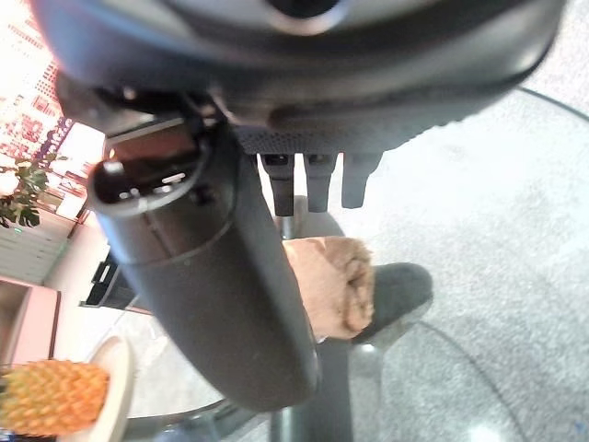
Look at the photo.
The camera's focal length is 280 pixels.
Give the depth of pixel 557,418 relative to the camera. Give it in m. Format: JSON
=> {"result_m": 0.351}
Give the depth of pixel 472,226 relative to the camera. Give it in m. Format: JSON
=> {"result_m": 0.521}
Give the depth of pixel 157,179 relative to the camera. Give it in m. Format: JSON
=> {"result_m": 0.064}
